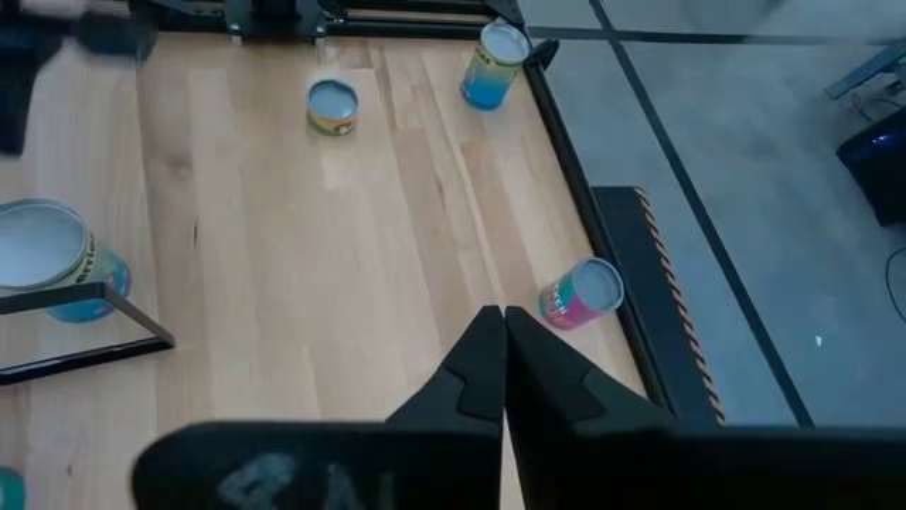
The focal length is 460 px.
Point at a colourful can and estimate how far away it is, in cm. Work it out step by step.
Location: (583, 296)
Edges: (565, 274), (596, 316)
Apparent size = √((596 − 565)² + (316 − 274)²) = 52 px
Actual size ≈ 5.7 cm
Distance from the camera = focal length × actual size / apparent size = 460 × 5.7 / 52 = 50.4 cm
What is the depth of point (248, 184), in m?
0.529
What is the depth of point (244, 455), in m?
0.034
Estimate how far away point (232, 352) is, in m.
0.456
